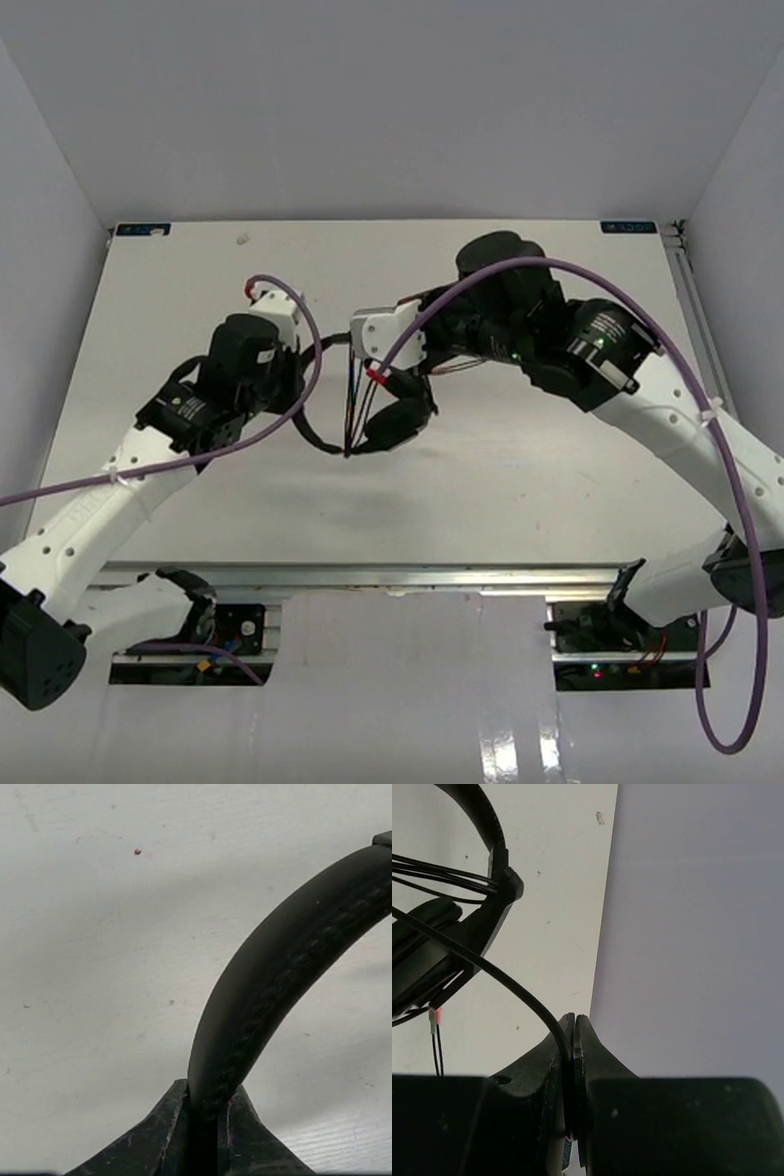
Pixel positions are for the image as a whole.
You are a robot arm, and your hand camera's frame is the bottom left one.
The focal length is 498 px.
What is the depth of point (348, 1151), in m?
0.344
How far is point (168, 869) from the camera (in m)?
0.338
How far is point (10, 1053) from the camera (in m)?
0.323
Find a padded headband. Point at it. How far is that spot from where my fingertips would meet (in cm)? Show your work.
Where the fingertips would meet: at (210, 1093), depth ≈ 14.9 cm
Padded headband: at (302, 945), depth ≈ 10.1 cm
Ahead = object depth - fingertip depth = 10.1 - 14.9 = -4.8 cm
Right of the fingertips ≈ 2.1 cm
Down from the fingertips ≈ -3.6 cm
Distance = sqrt(ahead^2 + right^2 + down^2) = sqrt((-4.8)^2 + 2.1^2 + (-3.6)^2) = 6.4 cm
